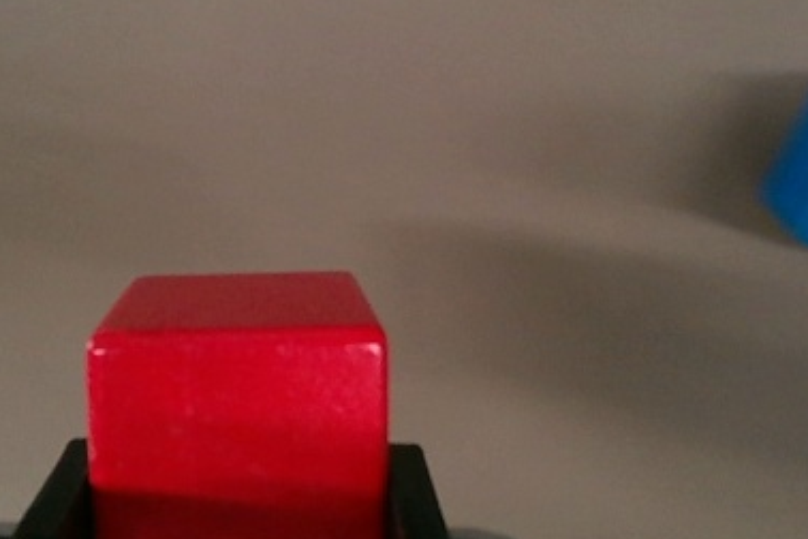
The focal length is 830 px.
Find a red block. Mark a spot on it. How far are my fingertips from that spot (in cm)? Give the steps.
Where the fingertips would meet: pixel (252, 488), depth ≈ 16.4 cm
Red block: pixel (238, 465), depth ≈ 14.0 cm
Forward = object depth - fingertip depth = 14.0 - 16.4 = -2.4 cm
Right of the fingertips ≈ -0.1 cm
Down from the fingertips ≈ -1.3 cm
Distance = √(forward² + right² + down²) = √((-2.4)² + (-0.1)² + (-1.3)²) = 2.7 cm
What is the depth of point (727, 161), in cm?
29.5
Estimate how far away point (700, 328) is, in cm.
31.4
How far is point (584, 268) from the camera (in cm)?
31.9
